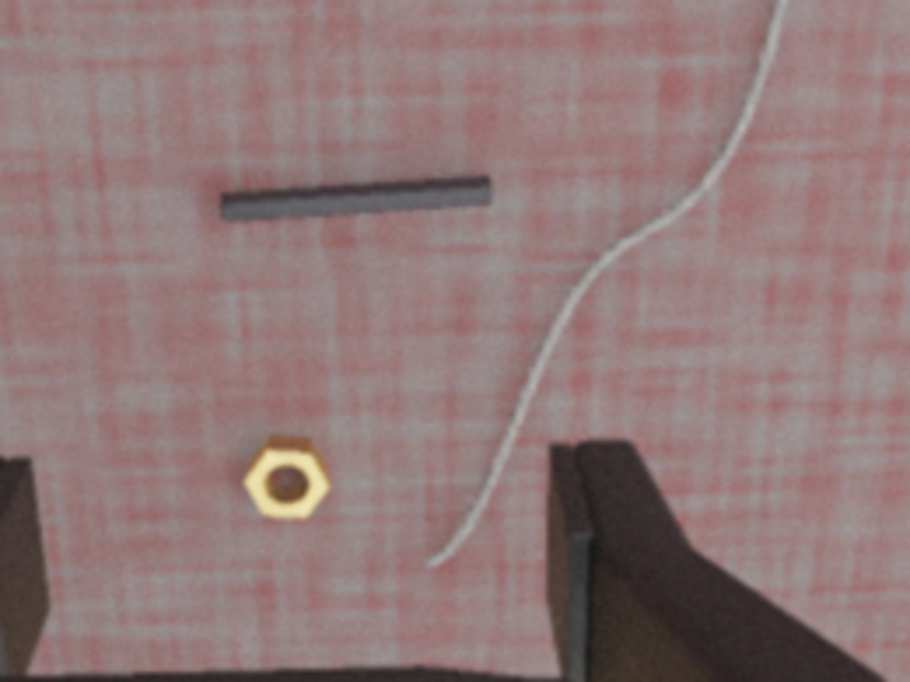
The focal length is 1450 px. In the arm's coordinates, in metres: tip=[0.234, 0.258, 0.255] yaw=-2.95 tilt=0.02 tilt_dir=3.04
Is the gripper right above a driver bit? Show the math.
Driver bit: at (355, 197)
Where the gripper would land: (331, 11)
Gap right in the image ≈ 0.004 m
Gap up in the image ≈ -0.046 m
Image right, in the arm's axes = (cos(yaw), sin(yaw)) = (cos(-2.95), sin(-2.95)) = (-0.982, -0.190)
Image up, in the arm's axes = (-sin(yaw), cos(yaw)) = (0.190, -0.982)
Move = gap right * image right + gap up * image up = 0.004 * (-0.982, -0.190) + (-0.046) * (0.190, -0.982) = (-0.013, 0.044) m
New position = tip + move = (0.234, 0.258) + (-0.013, 0.044) = (0.221, 0.302) m
Length of the move = sqrt((-0.013)^2 + 0.044^2) = 0.046 m
Lined up (within 0.02 m)? 0.046 >= 0.02, so no
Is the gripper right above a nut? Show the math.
Nut: at (278, 494)
Where the gripper would land: (331, 11)
Gap right in the image ≈ -0.020 m
Gap up in the image ≈ -0.131 m
Image right, in the arm's axes = (cos(yaw), sin(yaw)) = (cos(-2.95), sin(-2.95)) = (-0.982, -0.190)
Image up, in the arm's axes = (-sin(yaw), cos(yaw)) = (0.190, -0.982)
Move = gap right * image right + gap up * image up = -0.020 * (-0.982, -0.190) + (-0.131) * (0.190, -0.982) = (-0.005, 0.132) m
New position = tip + move = (0.234, 0.258) + (-0.005, 0.132) = (0.229, 0.390) m
Length of the move = sqrt((-0.005)^2 + 0.132^2) = 0.132 m
Lined up (within 0.02 m)? 0.132 >= 0.02, so no
